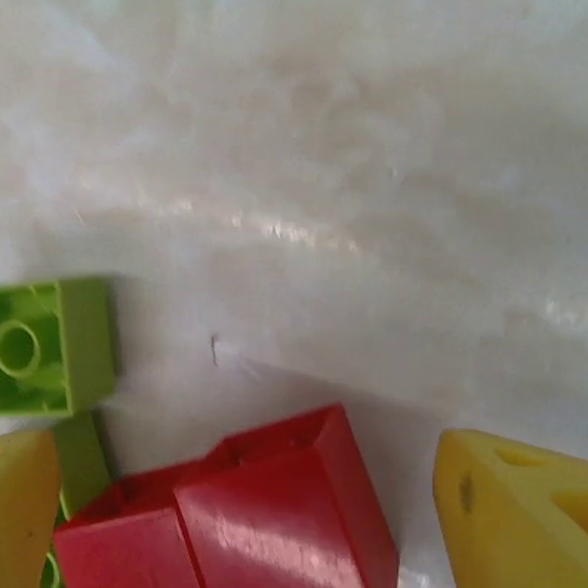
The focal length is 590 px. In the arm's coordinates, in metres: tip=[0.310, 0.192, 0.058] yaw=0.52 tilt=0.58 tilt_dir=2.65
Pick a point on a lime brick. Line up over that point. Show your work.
Lime brick: at (37, 345)
Spot straight below the gripper: (311, 393)
Gap right in the image ≈ -0.060 m
Gap up in the image ≈ 0.011 m
Image right, in the arm's axes = (cos(yaw), sin(yaw)) = (cos(0.52), sin(0.52)) = (0.868, 0.497)
Image up, in the arm's axes = (-sin(yaw), cos(yaw)) = (-0.497, 0.868)
Move = gap right × image right + gap up × image up = -0.060 × (0.868, 0.497) + 0.011 × (-0.497, 0.868) = (-0.058, -0.020) m
Goal = tip + move = (0.310, 0.192) + (-0.058, -0.020) = (0.252, 0.172) m
Distance to move = √((-0.058)² + (-0.020)²) = 0.061 m
Already lined up (within 0.02 m)? 0.061 ≥ 0.02, so no
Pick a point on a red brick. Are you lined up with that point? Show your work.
Red brick: at (258, 529)
Spot straight below the gripper: (311, 393)
Gap right in the image ≈ -0.003 m
Gap up in the image ≈ -0.020 m
Image right, in the arm's axes = (cos(yaw), sin(yaw)) = (cos(0.52), sin(0.52)) = (0.868, 0.497)
Image up, in the arm's axes = (-sin(yaw), cos(yaw)) = (-0.497, 0.868)
Move = gap right × image right + gap up × image up = -0.003 × (0.868, 0.497) + (-0.020) × (-0.497, 0.868) = (0.007, -0.019) m
Goal = tip + move = (0.310, 0.192) + (0.007, -0.019) = (0.317, 0.173) m
Distance to move = √(0.007² + (-0.019)²) = 0.02025 m
Lined up (within 0.02 m)? 0.02025 ≥ 0.02, so no
